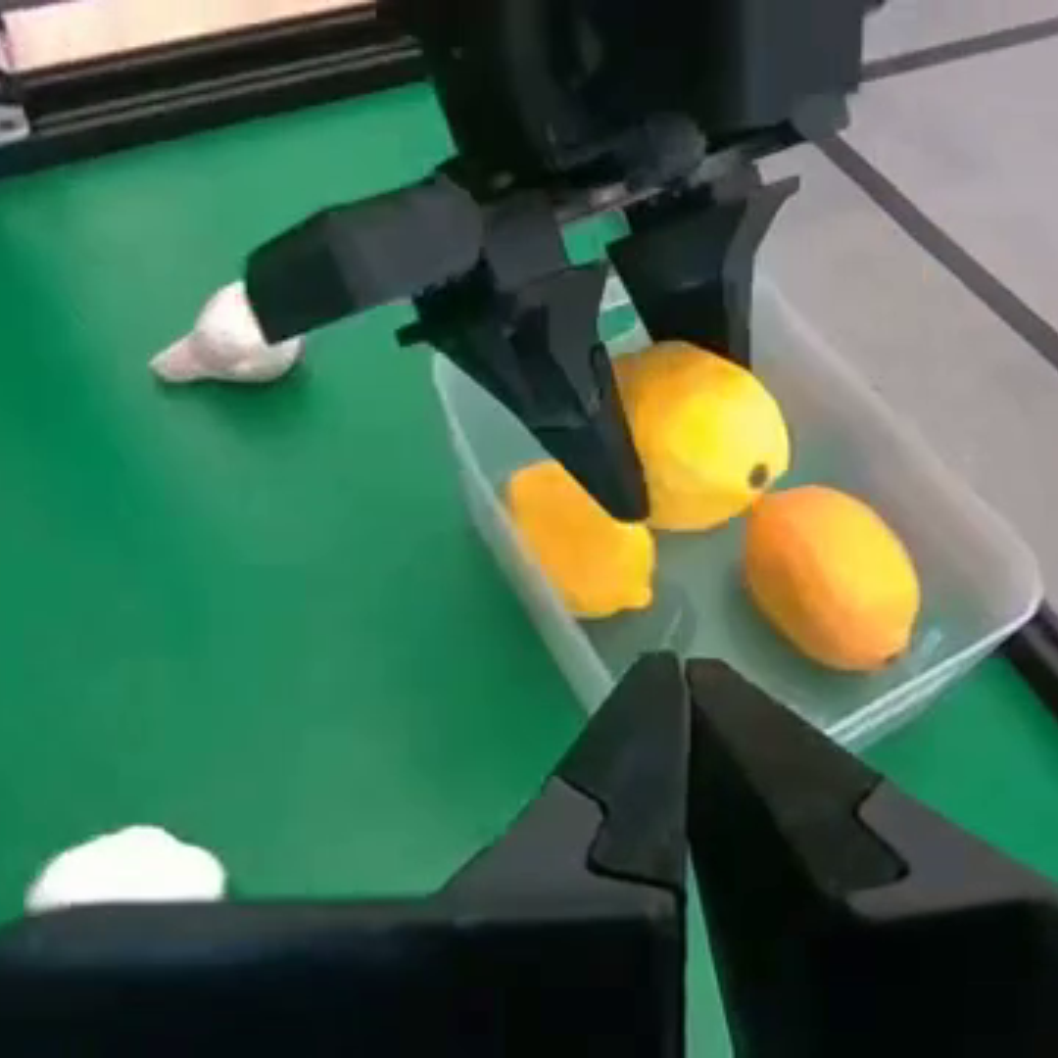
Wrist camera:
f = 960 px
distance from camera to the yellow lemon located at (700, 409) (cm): 26.7
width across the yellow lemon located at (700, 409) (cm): 4.5
